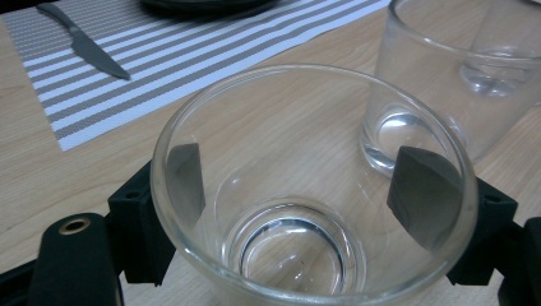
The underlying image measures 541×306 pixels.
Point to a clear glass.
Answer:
[306,191]

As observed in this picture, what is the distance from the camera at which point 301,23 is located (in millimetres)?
303

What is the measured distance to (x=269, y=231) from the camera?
13.0 cm

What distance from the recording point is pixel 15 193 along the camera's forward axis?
0.164 metres

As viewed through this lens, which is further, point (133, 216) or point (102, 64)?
point (102, 64)

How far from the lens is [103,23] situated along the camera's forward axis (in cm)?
31.5

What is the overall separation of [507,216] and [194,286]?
120 millimetres

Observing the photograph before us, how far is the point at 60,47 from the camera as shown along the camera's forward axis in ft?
0.916

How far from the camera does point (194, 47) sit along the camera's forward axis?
0.273 metres

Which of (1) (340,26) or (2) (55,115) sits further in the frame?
(1) (340,26)

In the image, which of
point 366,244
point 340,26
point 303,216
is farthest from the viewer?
point 340,26

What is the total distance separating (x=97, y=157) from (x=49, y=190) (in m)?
0.032

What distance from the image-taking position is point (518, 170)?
0.539 ft

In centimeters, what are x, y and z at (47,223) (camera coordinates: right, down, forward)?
(-12.2, 3.8, 15.0)

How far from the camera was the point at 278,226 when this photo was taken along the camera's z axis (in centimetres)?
13.1

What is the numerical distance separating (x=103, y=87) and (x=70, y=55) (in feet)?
0.253

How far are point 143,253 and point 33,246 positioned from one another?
0.390ft

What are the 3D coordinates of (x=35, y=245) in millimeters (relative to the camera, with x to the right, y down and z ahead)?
(-122, 48, 142)
